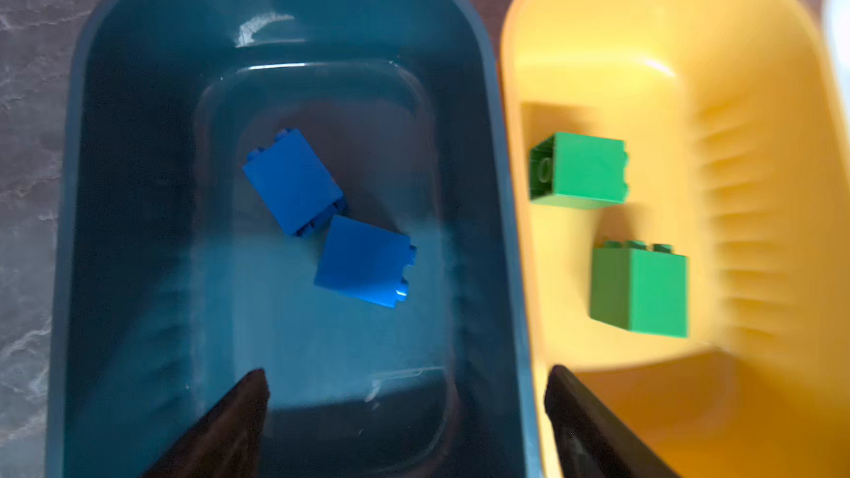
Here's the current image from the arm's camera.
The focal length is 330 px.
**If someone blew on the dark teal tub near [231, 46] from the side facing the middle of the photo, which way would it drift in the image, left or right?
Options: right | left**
left

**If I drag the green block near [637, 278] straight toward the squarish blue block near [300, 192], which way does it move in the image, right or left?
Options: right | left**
left

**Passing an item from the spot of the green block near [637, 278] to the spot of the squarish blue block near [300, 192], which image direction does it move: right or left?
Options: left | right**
left

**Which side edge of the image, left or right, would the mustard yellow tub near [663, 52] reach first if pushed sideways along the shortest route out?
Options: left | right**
right

